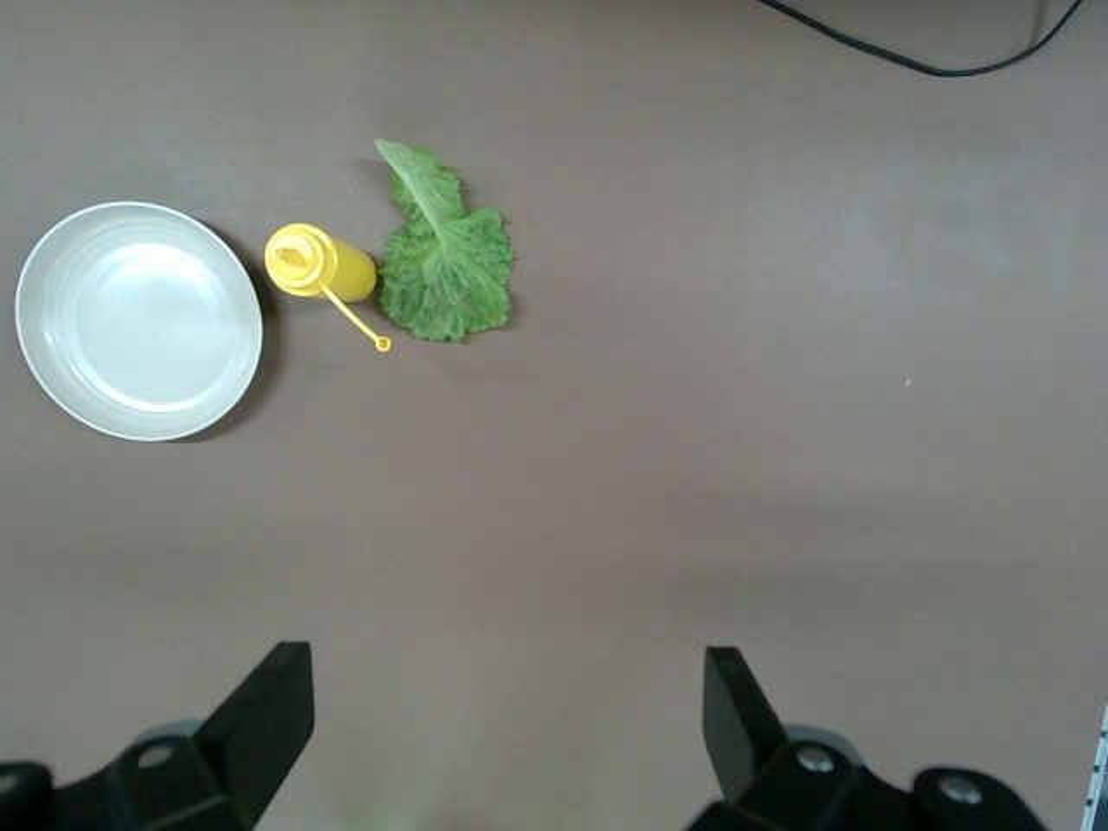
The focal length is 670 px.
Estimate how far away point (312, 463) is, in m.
0.606
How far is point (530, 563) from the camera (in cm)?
63.2
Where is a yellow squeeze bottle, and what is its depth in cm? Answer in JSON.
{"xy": [309, 264], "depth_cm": 43.4}
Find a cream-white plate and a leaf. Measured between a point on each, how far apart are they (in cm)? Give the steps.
Cream-white plate: pixel (135, 303), depth: about 57.0 cm
Leaf: pixel (452, 258), depth: about 56.6 cm
Gap across the image: about 27.6 cm
Depth gap = 57.0 - 56.6 = 0.4 cm
Distance = sqrt(gap across the image^2 + depth gap^2) = sqrt(27.6^2 + 0.4^2) = 27.6 cm
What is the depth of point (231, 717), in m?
0.117
